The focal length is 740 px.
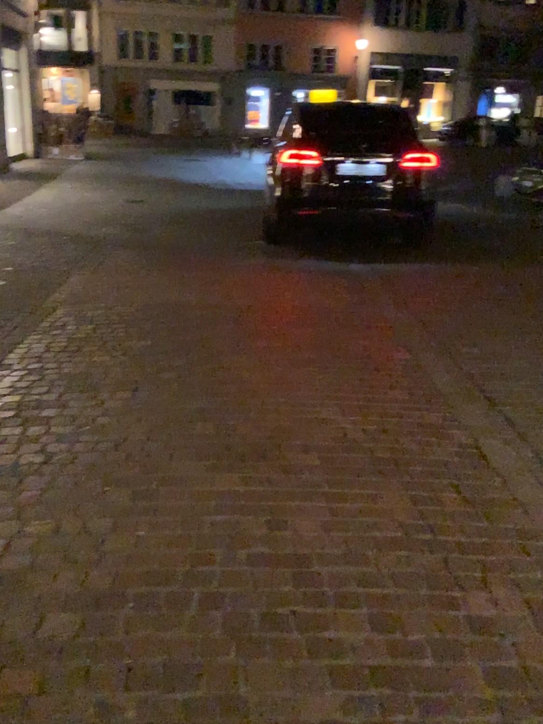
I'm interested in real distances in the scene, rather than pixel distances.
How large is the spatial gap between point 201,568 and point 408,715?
83cm

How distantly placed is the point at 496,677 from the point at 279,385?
2.26 m

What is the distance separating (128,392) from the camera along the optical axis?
3.90m

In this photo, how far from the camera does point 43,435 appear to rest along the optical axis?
11.1 feet

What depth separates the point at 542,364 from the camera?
15.2ft

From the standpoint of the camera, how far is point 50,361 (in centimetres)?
439

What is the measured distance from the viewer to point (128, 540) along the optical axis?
2548 millimetres

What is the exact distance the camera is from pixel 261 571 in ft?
7.85

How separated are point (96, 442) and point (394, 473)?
1.32 metres

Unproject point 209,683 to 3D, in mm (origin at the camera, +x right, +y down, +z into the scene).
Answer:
(-162, 830, 1902)

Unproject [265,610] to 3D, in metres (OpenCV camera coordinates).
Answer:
(-0.02, 0.74, 2.20)

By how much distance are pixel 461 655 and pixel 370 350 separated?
2814mm

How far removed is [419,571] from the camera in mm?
2437

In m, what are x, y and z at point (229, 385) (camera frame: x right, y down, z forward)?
(-0.23, 0.13, 4.02)

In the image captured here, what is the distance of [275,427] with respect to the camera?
11.5 feet

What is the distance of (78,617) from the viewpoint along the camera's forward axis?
214cm
